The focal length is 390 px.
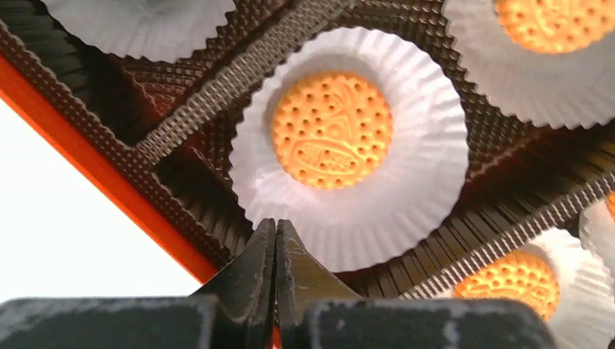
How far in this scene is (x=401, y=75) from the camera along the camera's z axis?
5.79 inches

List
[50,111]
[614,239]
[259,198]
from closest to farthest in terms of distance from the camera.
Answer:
[50,111] < [259,198] < [614,239]

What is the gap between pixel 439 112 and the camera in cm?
15.4

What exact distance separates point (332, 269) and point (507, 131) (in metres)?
0.095

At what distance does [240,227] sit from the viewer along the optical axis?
0.530 ft

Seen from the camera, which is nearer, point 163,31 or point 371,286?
point 163,31

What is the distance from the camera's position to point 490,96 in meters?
0.154

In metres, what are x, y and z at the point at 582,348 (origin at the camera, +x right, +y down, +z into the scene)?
(0.134, 0.085, 0.199)

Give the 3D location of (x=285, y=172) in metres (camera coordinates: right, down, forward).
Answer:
(-0.009, -0.001, 0.158)

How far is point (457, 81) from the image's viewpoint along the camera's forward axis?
15.6 cm

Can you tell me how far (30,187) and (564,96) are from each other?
22.7 cm

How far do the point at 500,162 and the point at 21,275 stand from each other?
9.31 inches

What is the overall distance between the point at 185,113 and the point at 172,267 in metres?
0.087

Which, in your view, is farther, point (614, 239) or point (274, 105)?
point (614, 239)

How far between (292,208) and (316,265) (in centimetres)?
7.0

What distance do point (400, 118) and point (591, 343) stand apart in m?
0.152

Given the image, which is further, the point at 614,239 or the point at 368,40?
the point at 614,239

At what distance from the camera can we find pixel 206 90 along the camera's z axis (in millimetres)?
139

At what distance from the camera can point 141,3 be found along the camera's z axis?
14.4 centimetres

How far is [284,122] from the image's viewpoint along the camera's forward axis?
5.81 inches

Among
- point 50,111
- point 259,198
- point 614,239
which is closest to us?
point 50,111

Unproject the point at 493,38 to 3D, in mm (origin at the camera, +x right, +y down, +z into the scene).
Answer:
(66, -48, 145)

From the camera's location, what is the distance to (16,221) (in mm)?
176
